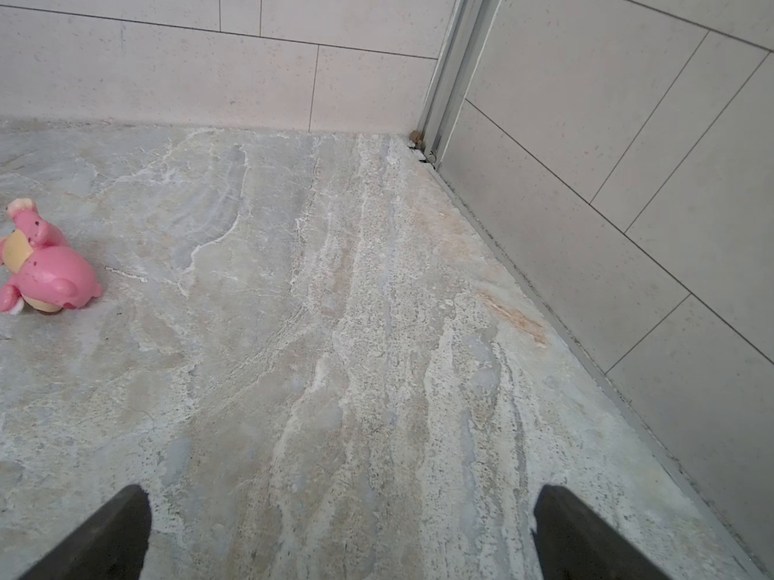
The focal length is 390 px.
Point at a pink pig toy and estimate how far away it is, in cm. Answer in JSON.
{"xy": [53, 279], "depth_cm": 20.0}
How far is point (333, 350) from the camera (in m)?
0.239
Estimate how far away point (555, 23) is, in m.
0.313
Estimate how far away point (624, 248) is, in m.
0.272
